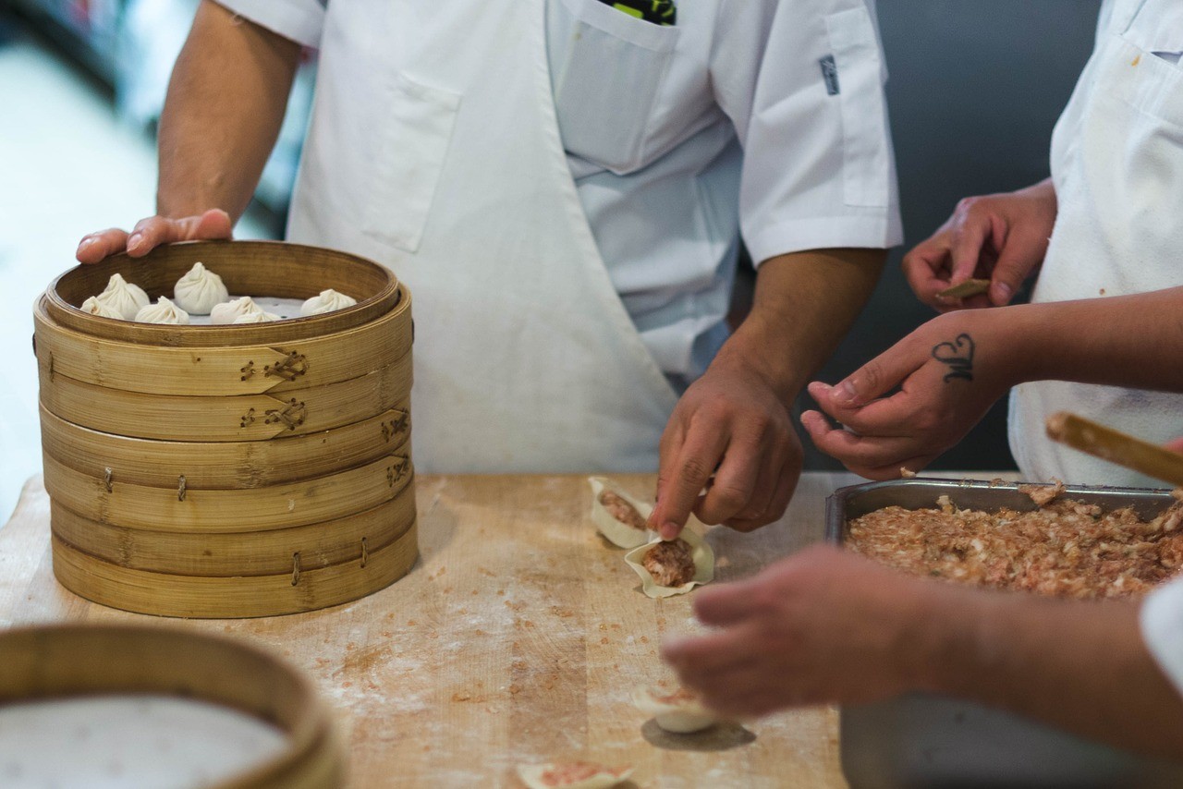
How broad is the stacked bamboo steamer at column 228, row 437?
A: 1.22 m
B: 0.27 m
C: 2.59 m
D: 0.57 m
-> B
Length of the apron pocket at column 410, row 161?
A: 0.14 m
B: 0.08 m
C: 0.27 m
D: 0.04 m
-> A
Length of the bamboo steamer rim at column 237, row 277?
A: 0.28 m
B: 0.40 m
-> A
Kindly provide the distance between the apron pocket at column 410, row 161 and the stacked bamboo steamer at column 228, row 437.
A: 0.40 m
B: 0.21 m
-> A
